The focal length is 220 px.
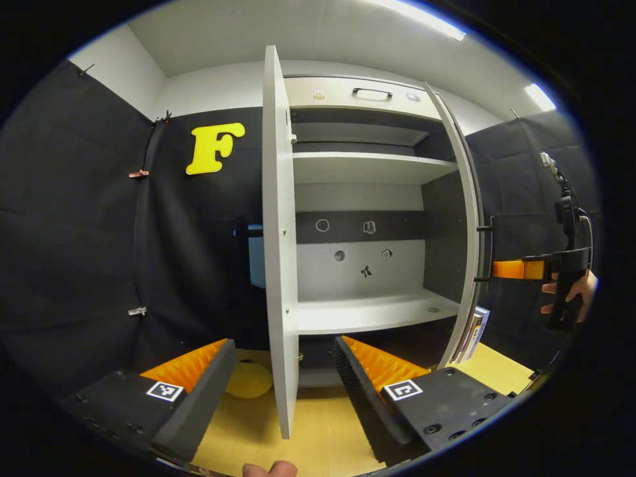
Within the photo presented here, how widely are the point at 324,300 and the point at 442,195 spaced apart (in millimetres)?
580

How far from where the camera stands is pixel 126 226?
63.4 centimetres

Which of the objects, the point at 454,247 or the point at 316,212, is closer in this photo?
the point at 454,247

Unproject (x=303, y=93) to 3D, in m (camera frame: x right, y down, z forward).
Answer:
(-0.018, -0.456, 0.456)

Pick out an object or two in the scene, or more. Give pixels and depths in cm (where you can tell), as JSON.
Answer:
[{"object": "top drawer", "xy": [364, 97], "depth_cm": 46.3}, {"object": "yellow coaster", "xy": [250, 379], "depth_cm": 55.0}, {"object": "wooden table", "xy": [324, 430]}]

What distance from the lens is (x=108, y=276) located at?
50.3 cm

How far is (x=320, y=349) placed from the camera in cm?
62.8

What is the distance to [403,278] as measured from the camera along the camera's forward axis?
30.73 inches

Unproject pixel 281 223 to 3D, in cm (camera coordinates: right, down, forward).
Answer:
(-3.6, -1.7, 21.2)

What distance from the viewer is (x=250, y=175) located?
0.916 meters

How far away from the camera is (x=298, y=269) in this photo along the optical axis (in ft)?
2.464

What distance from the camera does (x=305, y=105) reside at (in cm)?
45.3

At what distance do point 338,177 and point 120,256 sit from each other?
0.932 m

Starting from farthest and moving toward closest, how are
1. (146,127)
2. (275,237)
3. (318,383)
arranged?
(146,127) > (318,383) > (275,237)

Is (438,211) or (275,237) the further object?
(438,211)

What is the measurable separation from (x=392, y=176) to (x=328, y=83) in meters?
0.396

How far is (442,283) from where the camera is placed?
0.644m

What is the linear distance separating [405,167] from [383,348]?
0.671 meters
